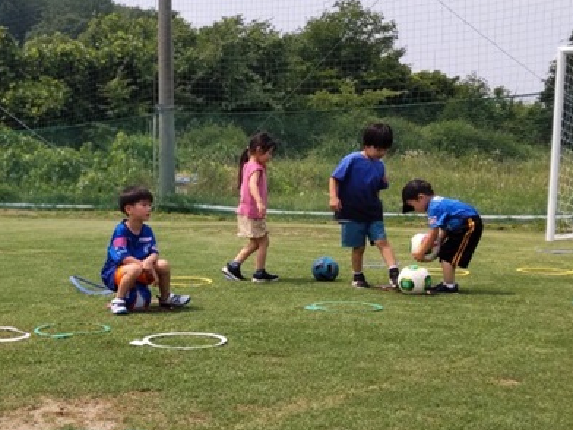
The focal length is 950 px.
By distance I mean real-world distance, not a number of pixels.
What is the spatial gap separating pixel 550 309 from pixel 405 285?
1.62 meters

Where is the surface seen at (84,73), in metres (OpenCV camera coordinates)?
(-7.67, -5.40, 35.94)

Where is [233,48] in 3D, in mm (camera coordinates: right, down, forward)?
(-1671, -5024, 29540)

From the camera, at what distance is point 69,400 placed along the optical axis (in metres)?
5.65

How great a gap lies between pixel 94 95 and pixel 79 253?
2125cm

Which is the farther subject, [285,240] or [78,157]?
[78,157]

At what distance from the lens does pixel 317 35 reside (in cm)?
2651

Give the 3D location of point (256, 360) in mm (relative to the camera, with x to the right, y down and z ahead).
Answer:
(-212, 1035, 6797)

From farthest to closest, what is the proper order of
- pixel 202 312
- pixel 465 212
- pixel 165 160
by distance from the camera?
pixel 165 160, pixel 465 212, pixel 202 312

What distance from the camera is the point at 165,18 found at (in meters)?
24.1

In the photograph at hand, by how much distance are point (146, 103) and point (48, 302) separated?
24.5 m

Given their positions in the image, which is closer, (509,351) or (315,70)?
(509,351)

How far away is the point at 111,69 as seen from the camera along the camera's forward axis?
35150 mm

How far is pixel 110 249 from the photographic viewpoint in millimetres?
9435

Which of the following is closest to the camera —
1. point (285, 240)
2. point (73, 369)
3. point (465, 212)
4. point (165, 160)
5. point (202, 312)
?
point (73, 369)

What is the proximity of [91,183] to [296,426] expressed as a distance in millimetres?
22845

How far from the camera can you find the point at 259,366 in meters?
6.61

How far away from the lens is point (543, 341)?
7.68m

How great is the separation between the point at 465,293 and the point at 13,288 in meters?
4.90

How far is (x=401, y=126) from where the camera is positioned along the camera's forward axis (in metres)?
22.7

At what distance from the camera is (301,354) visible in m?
6.97

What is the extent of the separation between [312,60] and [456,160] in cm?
640
